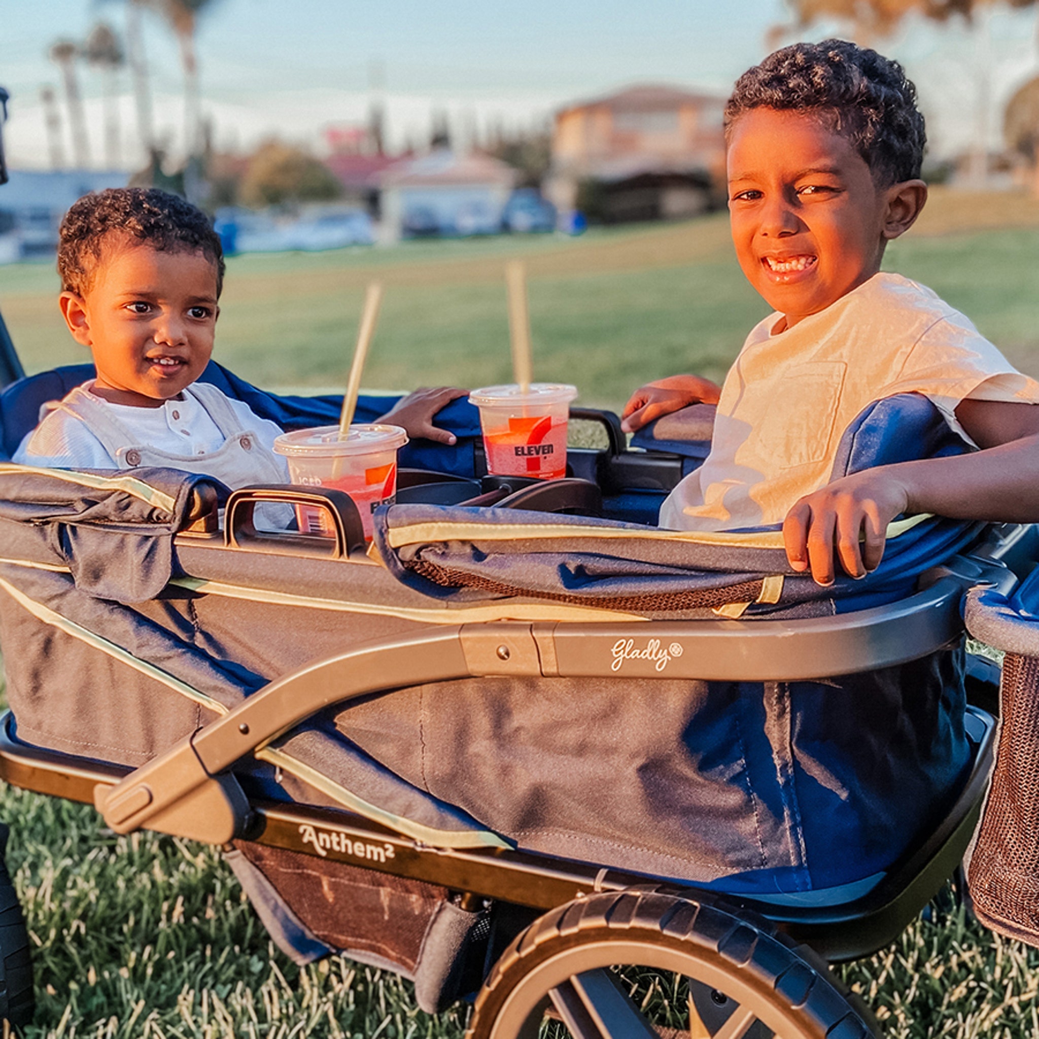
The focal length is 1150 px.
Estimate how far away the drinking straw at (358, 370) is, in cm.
185.6
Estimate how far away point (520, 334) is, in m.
1.920
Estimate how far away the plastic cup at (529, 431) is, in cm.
222.9
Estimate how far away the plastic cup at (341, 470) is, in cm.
194.2
